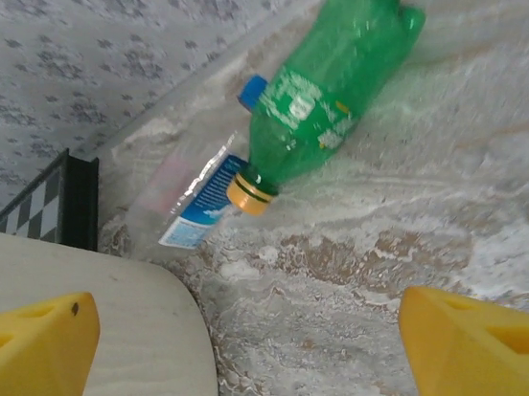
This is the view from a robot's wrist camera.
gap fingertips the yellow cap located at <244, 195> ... 15.5 centimetres
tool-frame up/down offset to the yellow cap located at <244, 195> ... 5.1 centimetres down
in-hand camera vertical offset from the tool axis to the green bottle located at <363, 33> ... 5.1 centimetres up
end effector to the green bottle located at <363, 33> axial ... 15.0 centimetres
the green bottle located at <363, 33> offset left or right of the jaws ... 6.6 centimetres right
